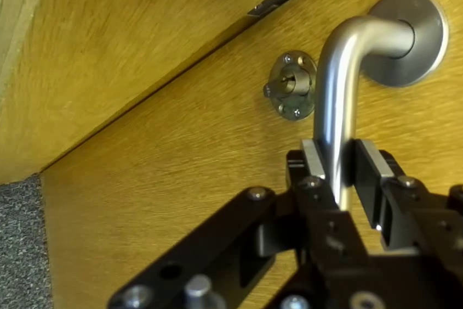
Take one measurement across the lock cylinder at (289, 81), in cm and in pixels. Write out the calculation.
True size: about 4.5 cm
Edge pixels: (287, 119), (291, 50)
Size in pixels = sqrt((291 - 287)^2 + (119 - 50)^2) = 69 px
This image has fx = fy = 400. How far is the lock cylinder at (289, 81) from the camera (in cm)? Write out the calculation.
Distance = focal length * true size / size in pixels = 400 * 4.5 / 69 = 26.1 cm
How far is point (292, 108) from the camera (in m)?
0.261
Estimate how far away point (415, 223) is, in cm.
10.4
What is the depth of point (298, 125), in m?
0.264
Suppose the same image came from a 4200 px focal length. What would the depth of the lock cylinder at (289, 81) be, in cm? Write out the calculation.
Distance = focal length * true size / size in pixels = 4200 * 4.5 / 69 = 273.9 cm
